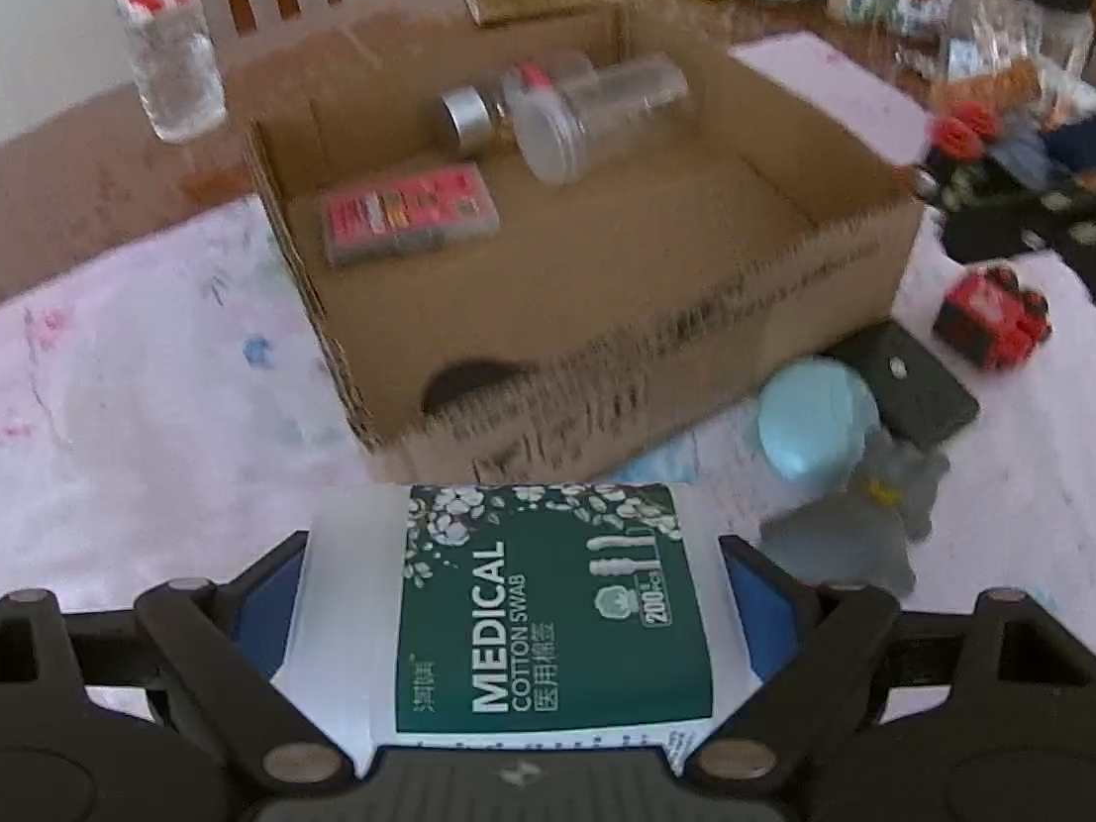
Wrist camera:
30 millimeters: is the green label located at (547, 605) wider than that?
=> yes
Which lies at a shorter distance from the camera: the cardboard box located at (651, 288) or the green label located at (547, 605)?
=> the green label
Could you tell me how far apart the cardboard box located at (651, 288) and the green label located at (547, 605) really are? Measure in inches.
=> about 9.3 inches
